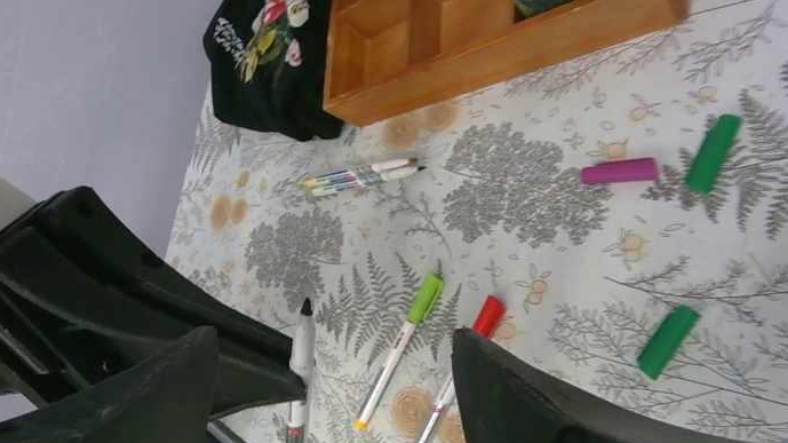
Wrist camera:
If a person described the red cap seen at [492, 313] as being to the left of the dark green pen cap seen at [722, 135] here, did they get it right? yes
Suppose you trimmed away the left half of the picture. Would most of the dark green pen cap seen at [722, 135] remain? yes
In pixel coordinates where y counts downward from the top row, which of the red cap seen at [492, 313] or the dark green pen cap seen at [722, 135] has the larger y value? the red cap
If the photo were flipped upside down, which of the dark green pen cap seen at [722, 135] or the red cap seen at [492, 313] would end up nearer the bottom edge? the dark green pen cap
